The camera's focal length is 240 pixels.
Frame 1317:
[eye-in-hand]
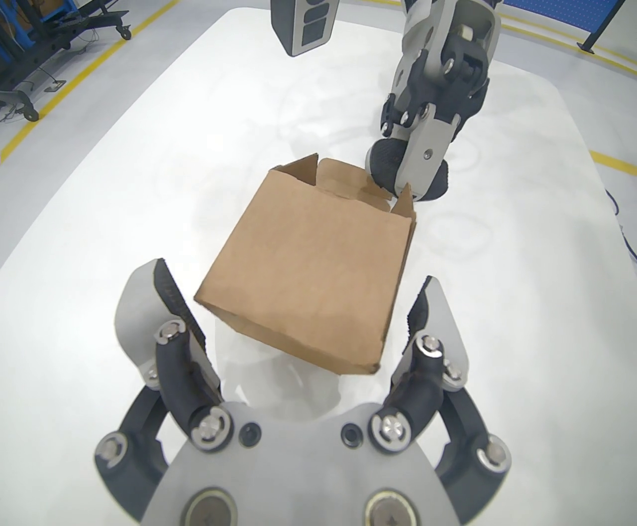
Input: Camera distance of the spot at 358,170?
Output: Approx. 22.2 centimeters.
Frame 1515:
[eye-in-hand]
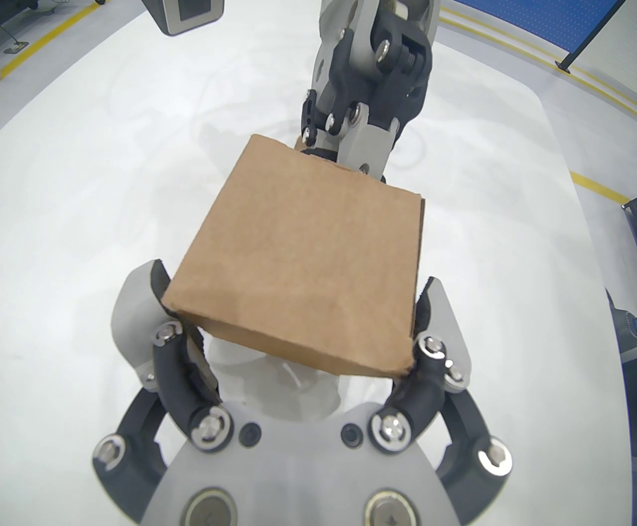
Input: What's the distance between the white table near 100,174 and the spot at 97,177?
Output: Approx. 0.3 centimeters.
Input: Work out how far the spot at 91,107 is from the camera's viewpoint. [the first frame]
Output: Approx. 123.4 centimeters.
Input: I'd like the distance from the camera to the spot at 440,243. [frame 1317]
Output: Approx. 21.2 centimeters.
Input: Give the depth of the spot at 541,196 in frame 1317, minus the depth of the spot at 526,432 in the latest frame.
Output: 9.7 centimeters.
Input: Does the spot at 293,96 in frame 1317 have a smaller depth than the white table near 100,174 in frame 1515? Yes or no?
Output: No.
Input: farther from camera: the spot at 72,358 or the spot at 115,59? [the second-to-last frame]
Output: The spot at 115,59.
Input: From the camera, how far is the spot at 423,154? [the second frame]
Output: Approx. 24.1 centimeters.
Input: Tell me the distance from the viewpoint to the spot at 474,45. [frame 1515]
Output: Approx. 178.3 centimeters.
